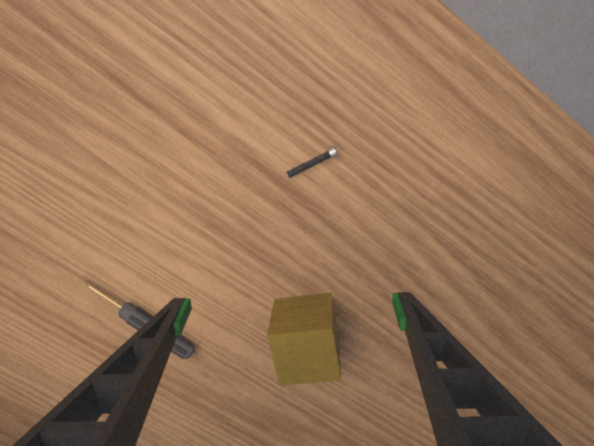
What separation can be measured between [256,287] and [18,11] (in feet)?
0.84

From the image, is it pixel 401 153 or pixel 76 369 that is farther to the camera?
pixel 76 369

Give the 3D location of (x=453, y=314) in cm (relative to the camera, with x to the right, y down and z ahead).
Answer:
(12.9, 7.5, 35.7)

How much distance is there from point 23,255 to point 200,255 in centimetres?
15.0

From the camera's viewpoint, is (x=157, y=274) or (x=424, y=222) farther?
(x=157, y=274)

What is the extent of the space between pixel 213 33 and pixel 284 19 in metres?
0.05

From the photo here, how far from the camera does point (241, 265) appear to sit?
351 mm

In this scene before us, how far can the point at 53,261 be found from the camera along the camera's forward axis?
361 millimetres

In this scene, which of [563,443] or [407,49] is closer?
[407,49]

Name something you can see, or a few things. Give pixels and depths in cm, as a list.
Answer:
- screwdriver (141,318): 36.3 cm
- block (304,339): 31.7 cm
- bolt (314,162): 30.7 cm

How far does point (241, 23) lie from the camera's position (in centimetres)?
28.1

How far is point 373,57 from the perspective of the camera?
0.28 metres

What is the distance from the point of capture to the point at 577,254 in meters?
0.33

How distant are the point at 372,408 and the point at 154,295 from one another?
22.3 centimetres

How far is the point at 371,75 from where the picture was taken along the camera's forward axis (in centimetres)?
28.9

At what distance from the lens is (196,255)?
0.35 meters

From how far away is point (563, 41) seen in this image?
3.571 ft

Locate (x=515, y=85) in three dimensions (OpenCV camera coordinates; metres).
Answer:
(0.144, -0.090, 0.285)
